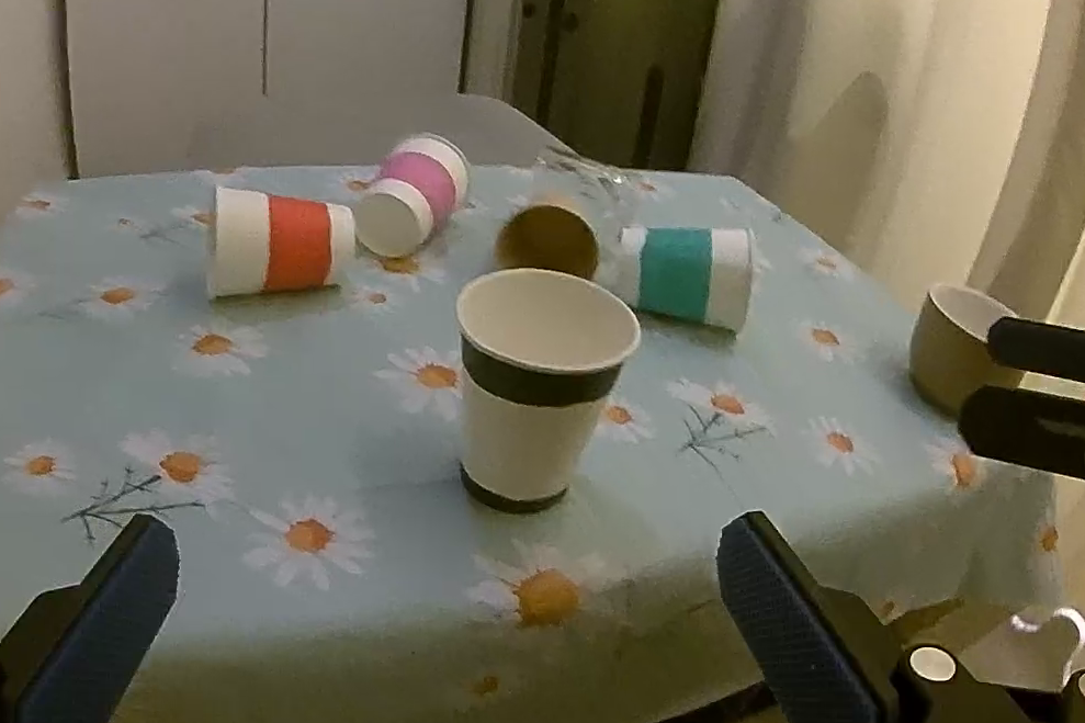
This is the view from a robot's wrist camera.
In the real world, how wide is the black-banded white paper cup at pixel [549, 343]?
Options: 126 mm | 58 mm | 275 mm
58 mm
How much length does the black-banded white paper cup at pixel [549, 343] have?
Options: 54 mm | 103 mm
103 mm
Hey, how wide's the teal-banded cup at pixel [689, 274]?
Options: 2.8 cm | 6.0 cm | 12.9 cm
6.0 cm
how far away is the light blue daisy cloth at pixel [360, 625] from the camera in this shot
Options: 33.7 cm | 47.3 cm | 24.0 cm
24.0 cm
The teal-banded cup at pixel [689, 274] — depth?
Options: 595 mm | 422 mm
422 mm
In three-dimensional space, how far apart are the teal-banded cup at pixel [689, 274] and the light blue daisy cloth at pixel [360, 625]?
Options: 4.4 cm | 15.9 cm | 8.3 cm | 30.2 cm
30.2 cm
